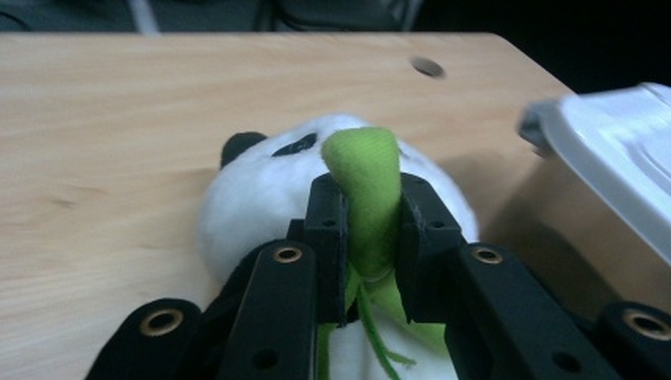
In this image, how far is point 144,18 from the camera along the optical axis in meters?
1.40

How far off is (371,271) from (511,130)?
38.2 cm

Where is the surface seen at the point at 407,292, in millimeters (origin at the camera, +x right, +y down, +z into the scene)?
(19, 26, 87)

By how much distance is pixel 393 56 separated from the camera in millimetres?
454

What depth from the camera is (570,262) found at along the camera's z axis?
28.5 cm

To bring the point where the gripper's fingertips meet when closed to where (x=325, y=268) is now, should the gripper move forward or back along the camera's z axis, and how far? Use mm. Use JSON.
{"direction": "back", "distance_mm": 34}

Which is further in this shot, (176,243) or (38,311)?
(176,243)

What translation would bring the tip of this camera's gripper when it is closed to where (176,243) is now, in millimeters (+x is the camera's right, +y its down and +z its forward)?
(-110, 27, 103)

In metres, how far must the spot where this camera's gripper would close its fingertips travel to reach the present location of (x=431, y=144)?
0.26

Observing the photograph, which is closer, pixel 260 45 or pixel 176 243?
pixel 176 243

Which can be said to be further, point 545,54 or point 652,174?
point 545,54

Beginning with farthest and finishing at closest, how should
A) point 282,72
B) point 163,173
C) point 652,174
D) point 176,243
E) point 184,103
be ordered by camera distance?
1. point 282,72
2. point 184,103
3. point 163,173
4. point 176,243
5. point 652,174

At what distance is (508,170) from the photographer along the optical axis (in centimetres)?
35.5

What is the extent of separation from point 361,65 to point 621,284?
333mm

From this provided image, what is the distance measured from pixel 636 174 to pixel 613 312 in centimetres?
13.2

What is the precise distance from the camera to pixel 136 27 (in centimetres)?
138.2

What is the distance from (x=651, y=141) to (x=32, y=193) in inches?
13.94

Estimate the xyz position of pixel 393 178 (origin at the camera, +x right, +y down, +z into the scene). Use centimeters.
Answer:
(1.6, -0.3, 9.2)

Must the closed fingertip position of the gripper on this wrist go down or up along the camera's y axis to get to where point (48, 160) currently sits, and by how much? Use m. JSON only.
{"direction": "up", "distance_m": 0.026}

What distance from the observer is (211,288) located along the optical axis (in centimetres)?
20.3

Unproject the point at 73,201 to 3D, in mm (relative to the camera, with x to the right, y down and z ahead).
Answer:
(-164, 8, 214)

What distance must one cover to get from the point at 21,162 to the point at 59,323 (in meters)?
0.12

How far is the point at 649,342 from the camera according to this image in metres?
0.05

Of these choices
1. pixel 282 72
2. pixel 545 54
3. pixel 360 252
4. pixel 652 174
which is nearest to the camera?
pixel 360 252

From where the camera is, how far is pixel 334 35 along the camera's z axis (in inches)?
17.64

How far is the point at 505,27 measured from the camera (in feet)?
3.71

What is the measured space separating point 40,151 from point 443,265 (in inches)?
10.85
